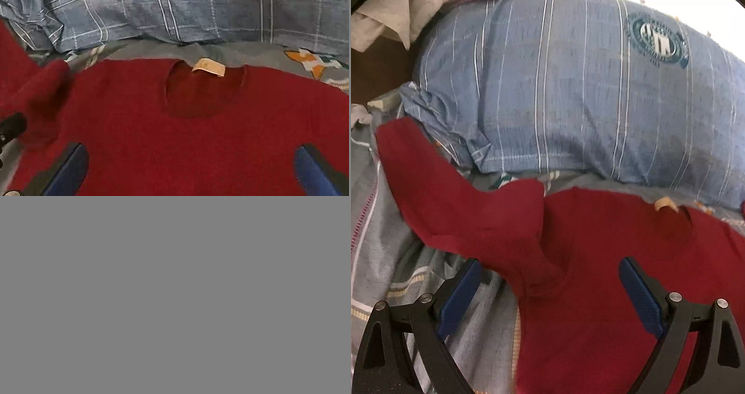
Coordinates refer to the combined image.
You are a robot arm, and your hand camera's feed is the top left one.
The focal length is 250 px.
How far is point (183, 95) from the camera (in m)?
0.30
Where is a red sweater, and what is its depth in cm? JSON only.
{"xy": [184, 158], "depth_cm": 23.1}
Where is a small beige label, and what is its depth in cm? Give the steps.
Location: (208, 66)
Endpoints: (195, 63), (225, 69)
Apparent span = √((225 - 195)² + (69 - 63)²) = 31 px
Physical span ≈ 4.1 cm
Depth = focal length · physical span / apparent span = 250 · 4.1 / 31 = 33.1 cm
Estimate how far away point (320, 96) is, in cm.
25.5
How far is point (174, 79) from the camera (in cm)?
32.8
